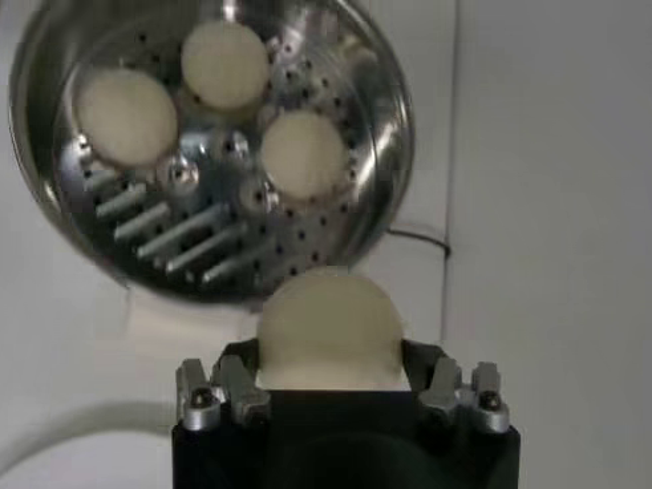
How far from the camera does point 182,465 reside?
128 mm

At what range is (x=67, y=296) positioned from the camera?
1.502ft

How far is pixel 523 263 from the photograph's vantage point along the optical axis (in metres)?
0.630

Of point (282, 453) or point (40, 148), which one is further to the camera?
point (40, 148)

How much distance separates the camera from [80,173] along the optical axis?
0.348 meters

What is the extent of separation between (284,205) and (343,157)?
6.7 cm

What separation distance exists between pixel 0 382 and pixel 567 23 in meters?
0.959

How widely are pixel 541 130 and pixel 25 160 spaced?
682mm

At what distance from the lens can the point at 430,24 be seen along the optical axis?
26.44 inches

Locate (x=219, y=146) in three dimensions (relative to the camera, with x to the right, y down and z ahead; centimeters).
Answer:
(-9.5, -8.7, 38.6)

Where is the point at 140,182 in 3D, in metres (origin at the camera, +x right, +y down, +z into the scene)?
(-0.157, -0.052, 0.359)

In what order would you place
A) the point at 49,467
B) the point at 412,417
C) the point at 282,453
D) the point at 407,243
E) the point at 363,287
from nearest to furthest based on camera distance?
the point at 282,453 → the point at 412,417 → the point at 363,287 → the point at 49,467 → the point at 407,243

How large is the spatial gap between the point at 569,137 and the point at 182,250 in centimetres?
63.2

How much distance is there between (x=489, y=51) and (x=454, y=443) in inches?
27.27

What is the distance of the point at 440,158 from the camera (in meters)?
0.627

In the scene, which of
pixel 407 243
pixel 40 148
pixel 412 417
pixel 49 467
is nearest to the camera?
pixel 412 417

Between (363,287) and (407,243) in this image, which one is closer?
(363,287)

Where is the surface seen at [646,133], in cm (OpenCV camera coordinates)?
(54.1, -18.7, 75.0)

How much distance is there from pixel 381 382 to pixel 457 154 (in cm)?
48.4

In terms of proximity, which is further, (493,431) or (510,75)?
(510,75)

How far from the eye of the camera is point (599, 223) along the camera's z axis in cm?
68.4

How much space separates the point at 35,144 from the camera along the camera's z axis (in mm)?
303

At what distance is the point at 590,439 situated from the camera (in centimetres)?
60.3
